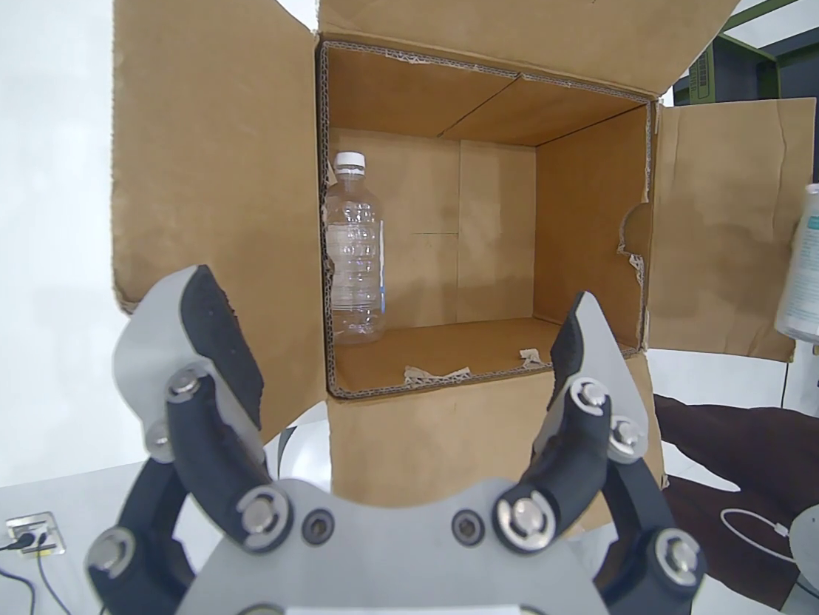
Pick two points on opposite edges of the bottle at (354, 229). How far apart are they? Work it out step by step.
Physical span ≈ 18.3 cm
Endpoints: (353, 151), (357, 342)
Span in pixels = √((357 − 353)² + (342 − 151)²) = 191 px
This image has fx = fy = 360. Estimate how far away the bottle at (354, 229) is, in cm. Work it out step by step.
Depth = focal length × physical span / span in pixels = 360 × 18.3 / 191 = 34.5 cm
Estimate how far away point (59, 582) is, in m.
0.815
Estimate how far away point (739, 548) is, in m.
0.559
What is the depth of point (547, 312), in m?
0.449
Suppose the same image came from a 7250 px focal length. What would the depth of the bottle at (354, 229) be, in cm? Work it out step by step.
Depth = focal length × physical span / span in pixels = 7250 × 18.3 / 191 = 694.6 cm
